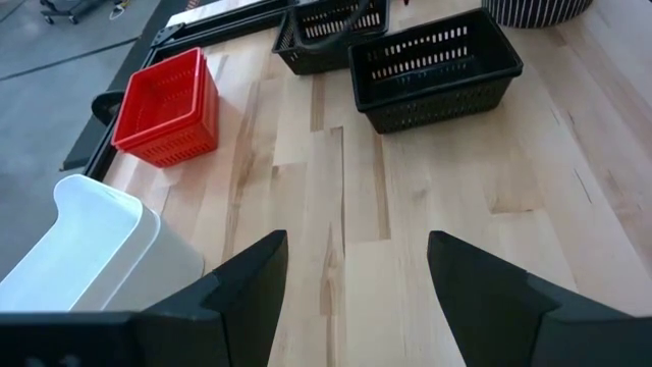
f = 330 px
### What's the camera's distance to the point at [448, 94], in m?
0.315

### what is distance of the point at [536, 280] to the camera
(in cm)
7.0

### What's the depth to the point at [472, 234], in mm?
280

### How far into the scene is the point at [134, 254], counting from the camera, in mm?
263

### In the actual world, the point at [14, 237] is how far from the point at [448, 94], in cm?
253.7

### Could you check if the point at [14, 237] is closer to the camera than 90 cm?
no

